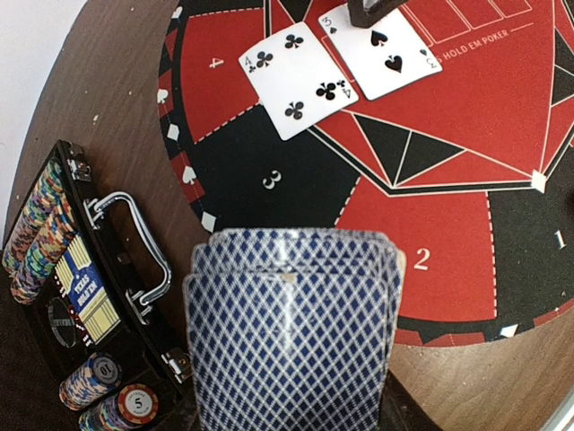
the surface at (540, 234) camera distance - 16.4 centimetres
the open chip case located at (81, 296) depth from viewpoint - 23.4 centimetres
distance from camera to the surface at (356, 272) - 6.6 centimetres
